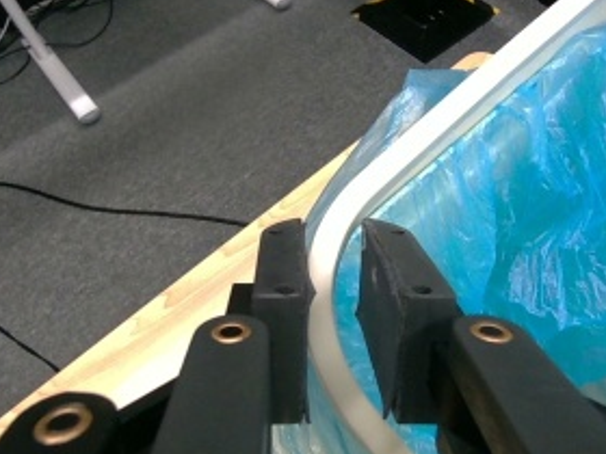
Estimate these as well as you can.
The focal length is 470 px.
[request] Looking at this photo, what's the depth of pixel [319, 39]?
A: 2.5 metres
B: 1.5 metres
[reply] B: 1.5 metres
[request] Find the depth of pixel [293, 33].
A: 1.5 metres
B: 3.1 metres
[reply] A: 1.5 metres
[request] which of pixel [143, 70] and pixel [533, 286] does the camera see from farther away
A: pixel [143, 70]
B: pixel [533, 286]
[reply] A: pixel [143, 70]
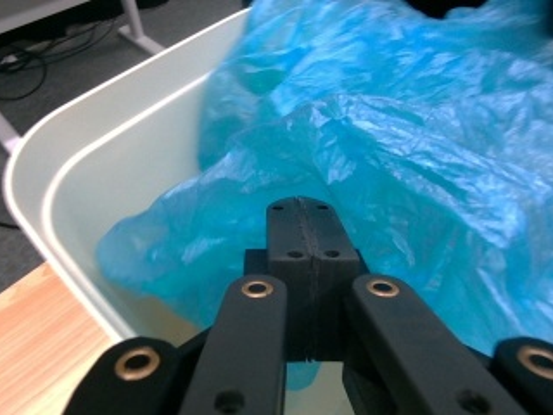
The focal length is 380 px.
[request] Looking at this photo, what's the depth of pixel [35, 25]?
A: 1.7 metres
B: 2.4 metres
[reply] A: 1.7 metres
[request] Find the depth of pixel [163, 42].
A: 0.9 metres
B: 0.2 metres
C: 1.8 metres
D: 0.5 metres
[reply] C: 1.8 metres
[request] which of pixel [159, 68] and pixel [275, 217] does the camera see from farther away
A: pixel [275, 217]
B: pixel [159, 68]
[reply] B: pixel [159, 68]
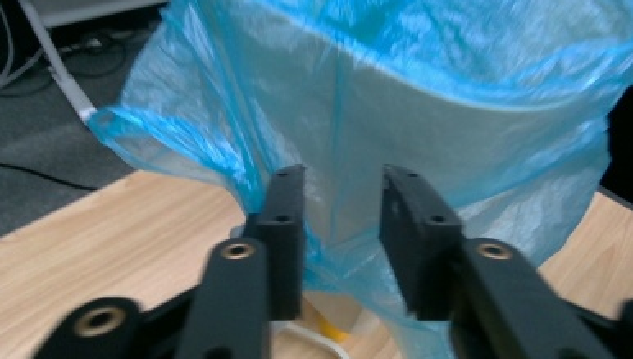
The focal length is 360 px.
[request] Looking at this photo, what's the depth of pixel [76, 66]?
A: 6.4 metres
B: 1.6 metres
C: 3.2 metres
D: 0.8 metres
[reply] B: 1.6 metres
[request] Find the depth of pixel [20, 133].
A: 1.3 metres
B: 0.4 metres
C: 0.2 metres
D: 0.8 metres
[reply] A: 1.3 metres
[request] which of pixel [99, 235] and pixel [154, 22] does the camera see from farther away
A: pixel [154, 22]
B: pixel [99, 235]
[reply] A: pixel [154, 22]
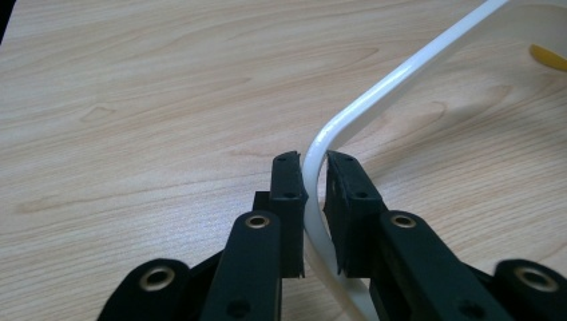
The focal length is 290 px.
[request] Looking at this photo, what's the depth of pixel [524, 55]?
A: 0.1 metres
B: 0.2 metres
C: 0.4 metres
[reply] B: 0.2 metres
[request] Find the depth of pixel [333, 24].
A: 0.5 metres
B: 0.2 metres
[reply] B: 0.2 metres
